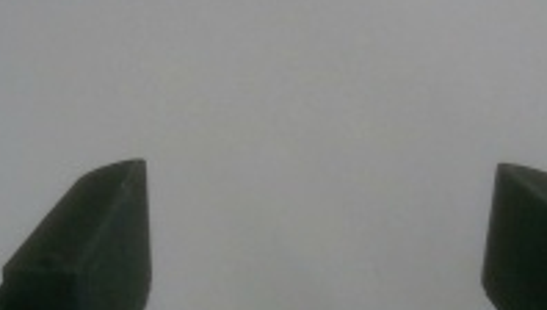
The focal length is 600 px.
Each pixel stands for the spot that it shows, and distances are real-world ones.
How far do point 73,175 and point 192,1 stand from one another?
4.69 inches

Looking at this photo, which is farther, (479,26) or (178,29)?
(479,26)

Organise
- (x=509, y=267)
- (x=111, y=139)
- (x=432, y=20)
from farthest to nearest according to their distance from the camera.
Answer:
(x=432, y=20) → (x=111, y=139) → (x=509, y=267)

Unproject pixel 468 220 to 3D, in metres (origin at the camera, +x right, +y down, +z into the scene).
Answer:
(0.077, 0.026, 0.239)

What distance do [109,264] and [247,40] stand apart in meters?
0.22

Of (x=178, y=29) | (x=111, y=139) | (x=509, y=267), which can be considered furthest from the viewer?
(x=178, y=29)

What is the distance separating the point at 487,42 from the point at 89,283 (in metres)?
0.28

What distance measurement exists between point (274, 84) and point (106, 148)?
0.08m

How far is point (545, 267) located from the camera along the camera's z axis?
84 mm

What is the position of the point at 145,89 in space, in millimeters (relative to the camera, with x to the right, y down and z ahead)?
(-56, -28, 263)

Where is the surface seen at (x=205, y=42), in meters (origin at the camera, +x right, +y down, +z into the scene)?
(-0.032, -0.053, 0.286)

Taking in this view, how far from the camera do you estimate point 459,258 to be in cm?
22.7

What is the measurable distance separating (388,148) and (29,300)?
0.21 m

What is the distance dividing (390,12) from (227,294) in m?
0.18

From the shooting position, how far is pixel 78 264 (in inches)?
2.71

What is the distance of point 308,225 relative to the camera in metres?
0.23

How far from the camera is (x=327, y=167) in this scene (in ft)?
0.81

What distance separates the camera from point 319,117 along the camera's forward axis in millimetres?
265

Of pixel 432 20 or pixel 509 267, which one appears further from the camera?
pixel 432 20

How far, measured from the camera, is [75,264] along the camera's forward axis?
6.9cm

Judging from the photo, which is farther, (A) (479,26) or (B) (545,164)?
(A) (479,26)

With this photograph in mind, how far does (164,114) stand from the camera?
0.26m

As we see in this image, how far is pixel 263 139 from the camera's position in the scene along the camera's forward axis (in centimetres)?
25.3
